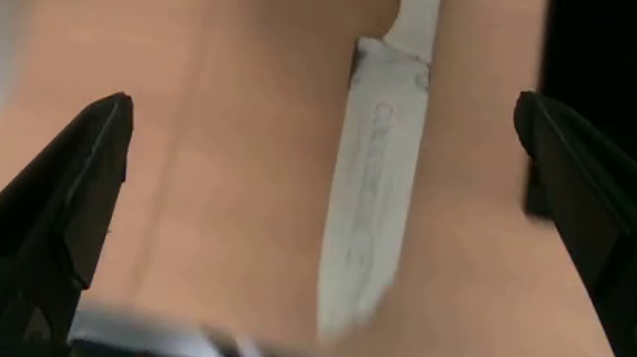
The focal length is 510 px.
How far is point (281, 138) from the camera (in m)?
0.315
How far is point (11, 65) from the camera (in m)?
0.333
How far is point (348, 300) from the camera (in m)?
0.279
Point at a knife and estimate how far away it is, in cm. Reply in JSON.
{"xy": [390, 70], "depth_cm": 30.6}
